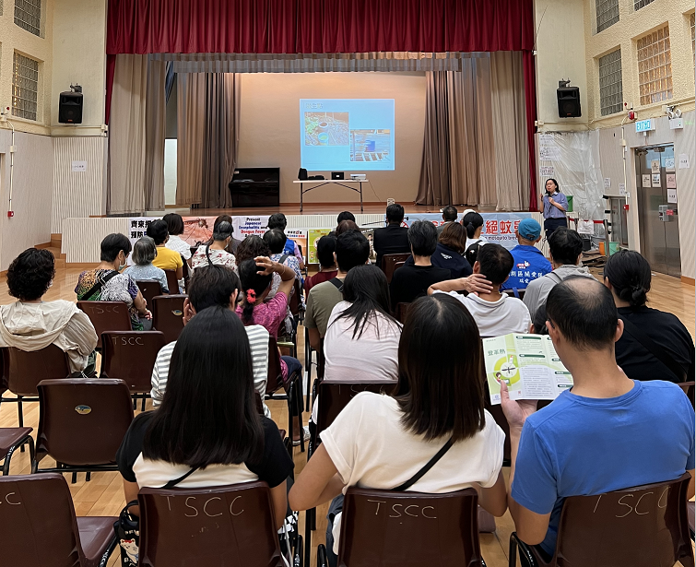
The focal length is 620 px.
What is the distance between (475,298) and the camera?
124 inches

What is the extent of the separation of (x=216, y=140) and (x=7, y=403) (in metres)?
12.3

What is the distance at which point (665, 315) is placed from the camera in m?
2.46

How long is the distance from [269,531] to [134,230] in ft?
32.1

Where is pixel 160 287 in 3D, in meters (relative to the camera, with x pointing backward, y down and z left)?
(-4.82, 0.03, 1.45)

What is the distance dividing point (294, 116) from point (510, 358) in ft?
49.6

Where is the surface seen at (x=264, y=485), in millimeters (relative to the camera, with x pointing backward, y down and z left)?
(-1552, 504, 209)

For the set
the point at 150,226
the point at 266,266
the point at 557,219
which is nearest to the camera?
the point at 266,266

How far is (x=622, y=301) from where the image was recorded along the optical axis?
2.47 m

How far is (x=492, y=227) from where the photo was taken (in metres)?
10.5

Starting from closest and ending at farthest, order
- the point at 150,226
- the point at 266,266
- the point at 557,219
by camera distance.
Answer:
the point at 266,266 → the point at 150,226 → the point at 557,219

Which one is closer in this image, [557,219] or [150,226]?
[150,226]

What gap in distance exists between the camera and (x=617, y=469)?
1.52 metres

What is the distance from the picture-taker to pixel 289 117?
16.3 meters

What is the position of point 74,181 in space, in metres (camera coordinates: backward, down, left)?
(-11.25, -1.85, 4.96)

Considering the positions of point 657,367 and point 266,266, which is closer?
point 657,367

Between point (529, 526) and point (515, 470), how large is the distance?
0.48 feet

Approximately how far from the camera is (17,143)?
10.1 metres

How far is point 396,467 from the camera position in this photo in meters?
1.53

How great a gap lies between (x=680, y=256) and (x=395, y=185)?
8623mm

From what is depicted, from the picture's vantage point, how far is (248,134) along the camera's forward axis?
16.4 m

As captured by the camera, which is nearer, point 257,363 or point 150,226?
point 257,363

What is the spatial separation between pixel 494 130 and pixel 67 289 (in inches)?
319
